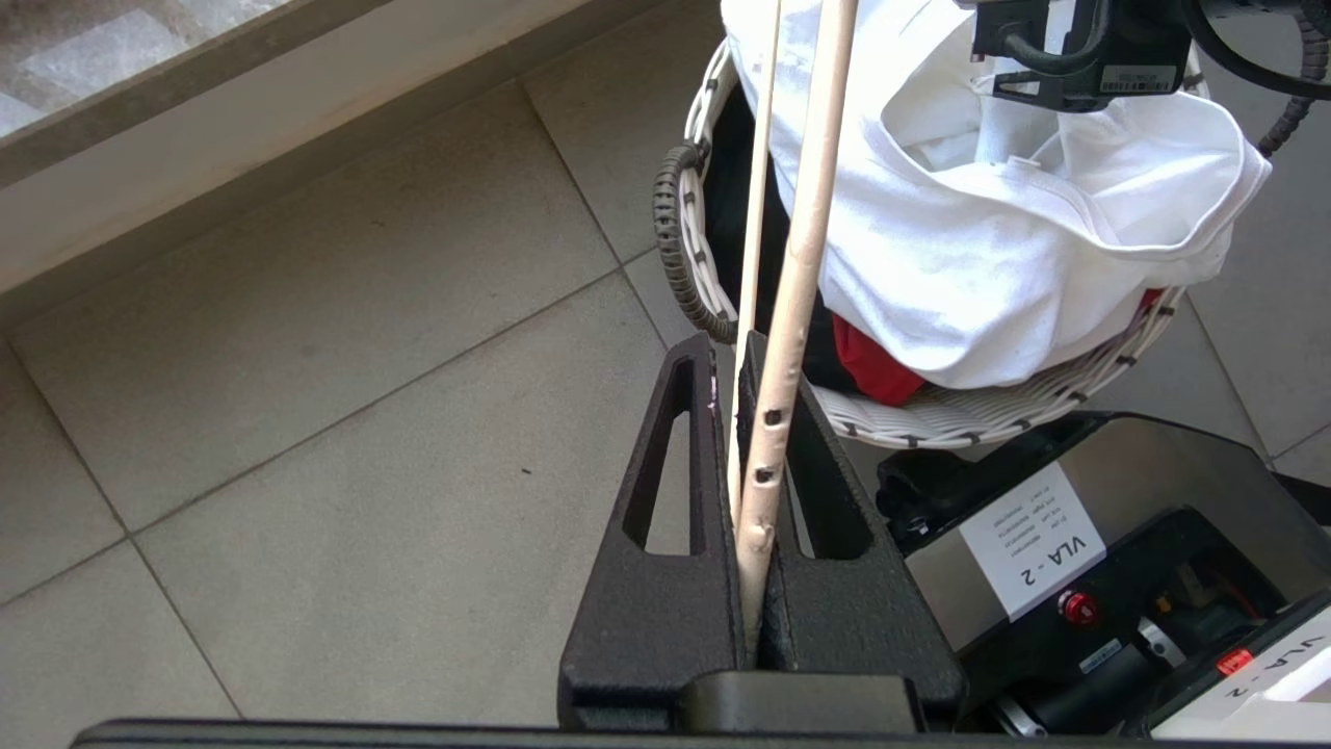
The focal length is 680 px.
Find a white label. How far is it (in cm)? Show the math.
Pixel: (1033, 537)
Endpoints: (985, 573), (1083, 507)
Apparent size = √((1083 − 985)² + (573 − 507)²) = 118 px
Real size ≈ 10.4 cm
Depth = focal length × real size ÷ apparent size = 680 × 10.4 ÷ 118 = 59.9 cm
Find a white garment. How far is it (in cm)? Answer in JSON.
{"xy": [1023, 211], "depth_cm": 38.4}
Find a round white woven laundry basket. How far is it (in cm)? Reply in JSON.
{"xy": [949, 419], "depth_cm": 49.9}
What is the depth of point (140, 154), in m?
0.565
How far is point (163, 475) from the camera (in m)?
0.751
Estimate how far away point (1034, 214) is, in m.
0.381
